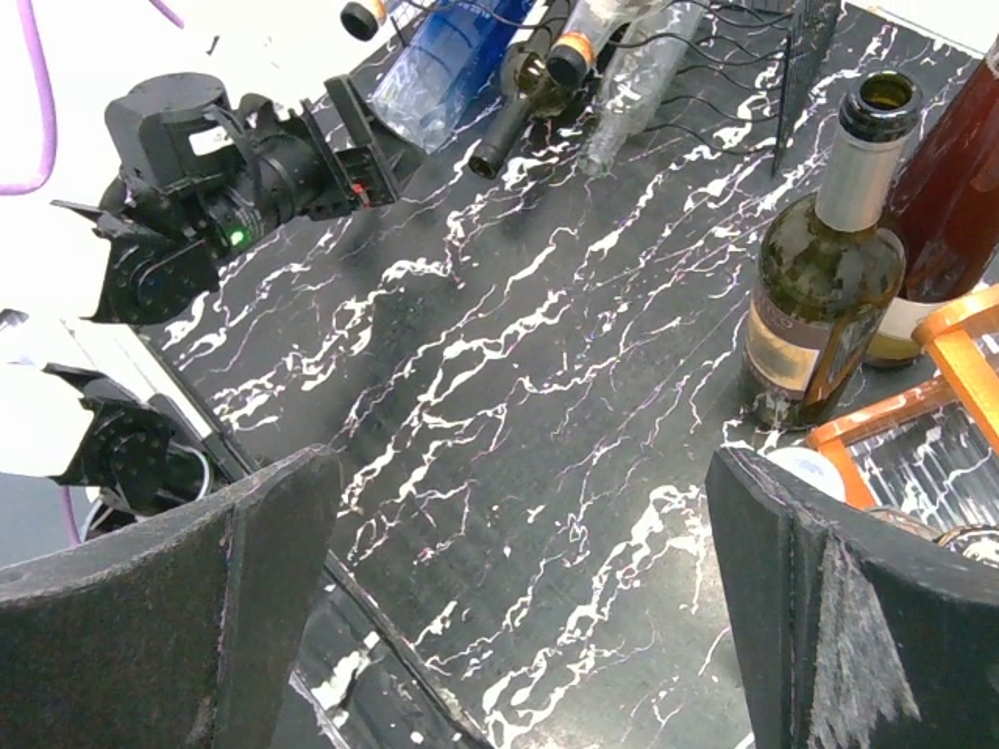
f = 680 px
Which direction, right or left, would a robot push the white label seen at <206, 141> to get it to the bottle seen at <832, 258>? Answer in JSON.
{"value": "right"}
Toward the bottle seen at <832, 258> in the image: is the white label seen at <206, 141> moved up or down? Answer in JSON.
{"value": "down"}
